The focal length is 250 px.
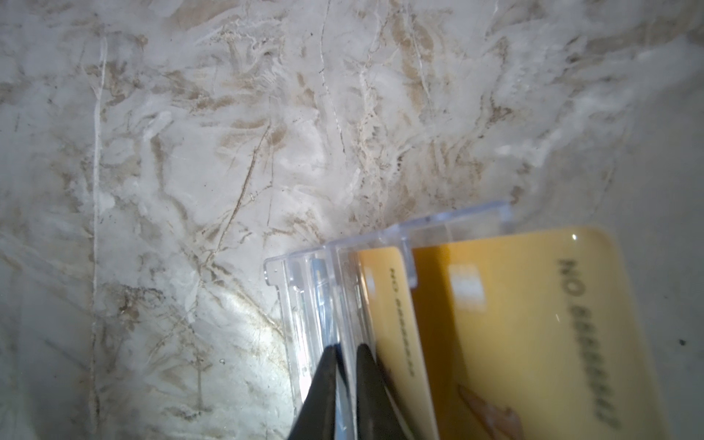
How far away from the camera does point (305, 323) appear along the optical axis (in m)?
0.157

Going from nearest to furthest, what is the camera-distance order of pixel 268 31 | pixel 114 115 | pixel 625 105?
pixel 625 105
pixel 268 31
pixel 114 115

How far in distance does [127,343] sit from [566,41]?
0.345 meters

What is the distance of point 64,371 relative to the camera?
196 mm

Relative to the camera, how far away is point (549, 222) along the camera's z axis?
135mm

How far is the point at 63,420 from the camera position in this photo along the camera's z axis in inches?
7.61

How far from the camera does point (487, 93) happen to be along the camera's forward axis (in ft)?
0.478

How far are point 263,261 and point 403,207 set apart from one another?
0.098 meters

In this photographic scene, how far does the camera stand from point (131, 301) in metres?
0.187

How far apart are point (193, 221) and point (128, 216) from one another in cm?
6.0

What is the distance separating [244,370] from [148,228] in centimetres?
12.3

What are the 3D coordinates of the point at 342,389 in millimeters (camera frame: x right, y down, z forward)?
(-2, 61, 94)

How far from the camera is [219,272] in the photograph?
17.3cm

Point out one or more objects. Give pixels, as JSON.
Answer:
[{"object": "clear rack", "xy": [457, 217]}, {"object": "upright blue card", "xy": [319, 290]}]

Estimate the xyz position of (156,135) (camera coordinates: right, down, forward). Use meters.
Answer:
(-0.149, -0.061, 0.192)

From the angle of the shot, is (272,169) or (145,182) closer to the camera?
(272,169)

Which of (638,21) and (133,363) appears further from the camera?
(133,363)

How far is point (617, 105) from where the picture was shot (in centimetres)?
13.2
